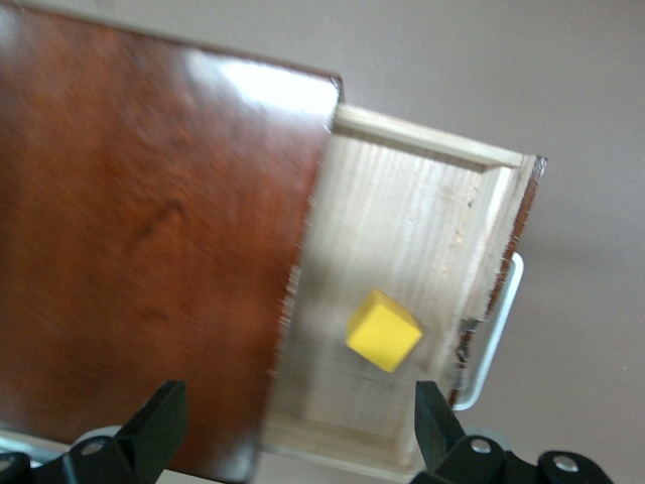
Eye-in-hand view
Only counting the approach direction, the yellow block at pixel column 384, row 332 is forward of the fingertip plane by 179mm.
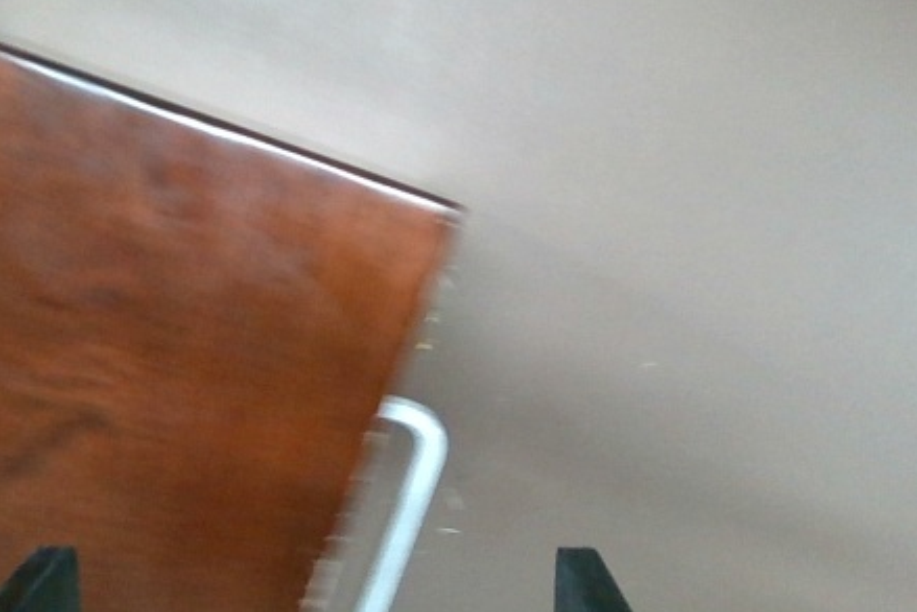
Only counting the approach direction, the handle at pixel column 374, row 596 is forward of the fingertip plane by 349mm.
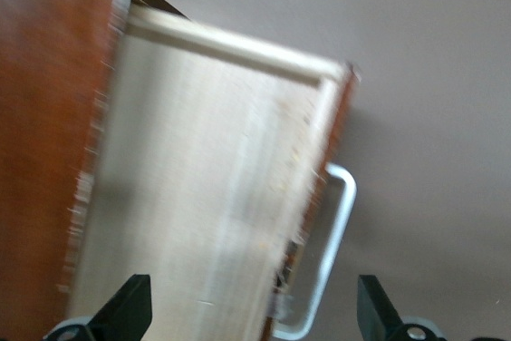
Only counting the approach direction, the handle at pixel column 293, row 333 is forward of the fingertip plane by 146mm.
